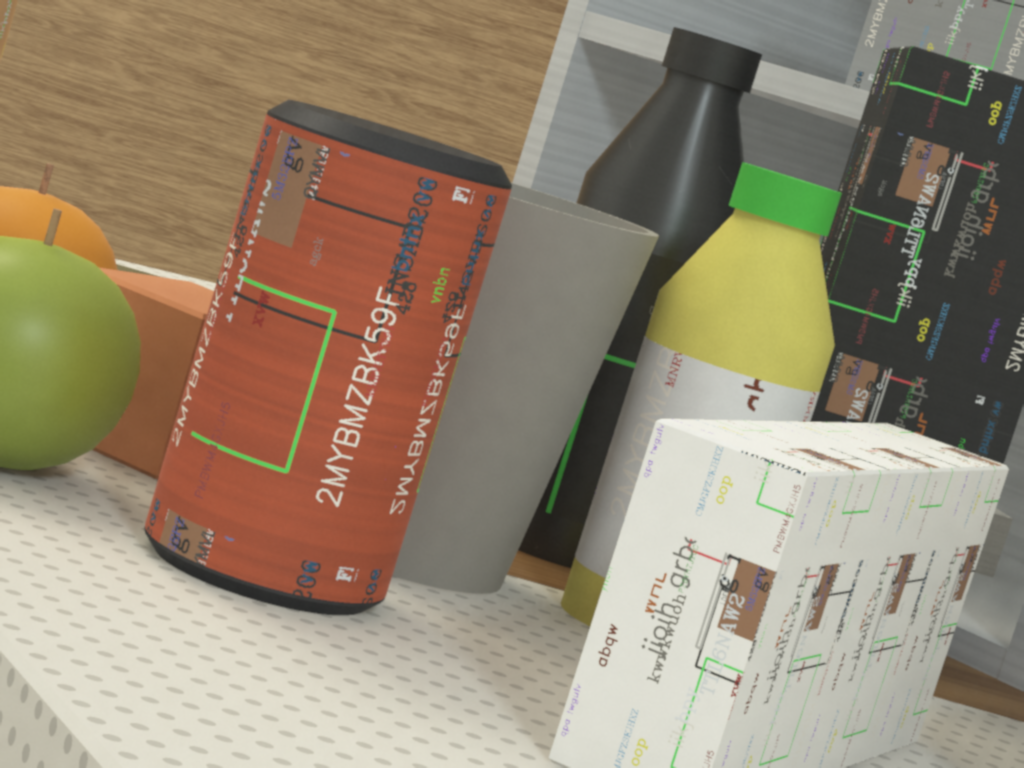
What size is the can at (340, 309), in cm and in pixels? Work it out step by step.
True span: about 12.5 cm
Edges: (254, 599), (395, 128)
Span in pixels = sqrt((395 - 254)^2 + (599 - 128)^2) = 492 px
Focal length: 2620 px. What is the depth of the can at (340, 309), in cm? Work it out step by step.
Depth = focal length * true span / span in pixels = 2620 * 12.5 / 492 = 66.6 cm
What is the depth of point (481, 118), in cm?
429.7
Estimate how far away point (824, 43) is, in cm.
114.9
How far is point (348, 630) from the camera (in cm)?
66.3
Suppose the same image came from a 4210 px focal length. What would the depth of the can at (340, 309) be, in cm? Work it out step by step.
Depth = focal length * true span / span in pixels = 4210 * 12.5 / 492 = 107.0 cm
